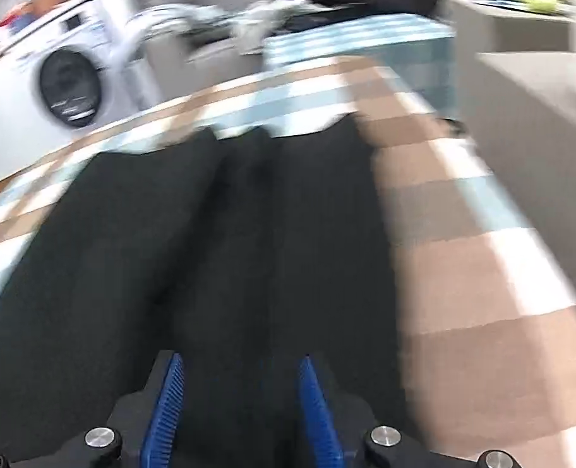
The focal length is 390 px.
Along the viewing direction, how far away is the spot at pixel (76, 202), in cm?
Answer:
32.9 centimetres
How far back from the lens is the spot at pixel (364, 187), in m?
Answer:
0.279 metres
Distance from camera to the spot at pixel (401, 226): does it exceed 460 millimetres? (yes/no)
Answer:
no
